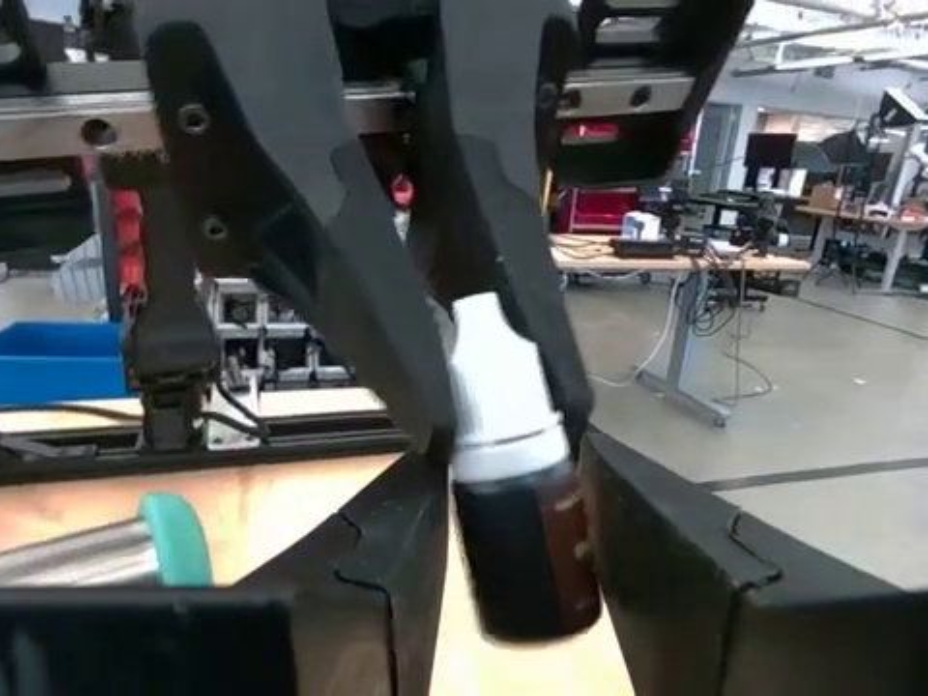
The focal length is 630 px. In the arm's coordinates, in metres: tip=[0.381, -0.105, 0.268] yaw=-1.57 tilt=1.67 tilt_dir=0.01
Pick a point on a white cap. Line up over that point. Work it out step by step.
White cap: pixel (511, 434)
Spot straight below the gripper: (511, 456)
Error right in the picture ~ -0.003 m
Error up in the picture ~ -0.019 m, ignoring height (the point only appears above the landing spot because of the viewpoint)
Picture right, in the arm's axes = (cos(yaw), sin(yaw)) = (cos(-1.57), sin(-1.57)) = (0.001, -1.000)
Picture up, in the arm's axes = (-sin(yaw), cos(yaw)) = (1.000, 0.001)
Move = error right * picture right + error up * picture up = -0.003 * (0.001, -1.000) + (-0.019) * (1.000, 0.001) = (-0.019, 0.003) m
Goal = tip + move = (0.381, -0.105) + (-0.019, 0.003) = (0.362, -0.102) m
Length of the move = sqrt((-0.019)**2 + 0.003**2) = 0.019 m
Already lined up (within 0.02 m)? 0.019 < 0.02, so yes
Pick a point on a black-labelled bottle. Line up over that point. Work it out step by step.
Black-labelled bottle: pixel (515, 472)
Spot straight below the gripper: (511, 456)
Error right in the picture ~ -0.002 m
Error up in the picture ~ -0.021 m
Picture right, in the arm's axes = (cos(yaw), sin(yaw)) = (cos(-1.57), sin(-1.57)) = (0.001, -1.000)
Picture up, in the arm's axes = (-sin(yaw), cos(yaw)) = (1.000, 0.001)
Move = error right * picture right + error up * picture up = -0.002 * (0.001, -1.000) + (-0.021) * (1.000, 0.001) = (-0.021, 0.002) m
Goal = tip + move = (0.381, -0.105) + (-0.021, 0.002) = (0.360, -0.103) m
Length of the move = sqrt((-0.021)**2 + 0.002**2) = 0.021 m
Already lined up (within 0.02 m)? 0.021 >= 0.02, so no
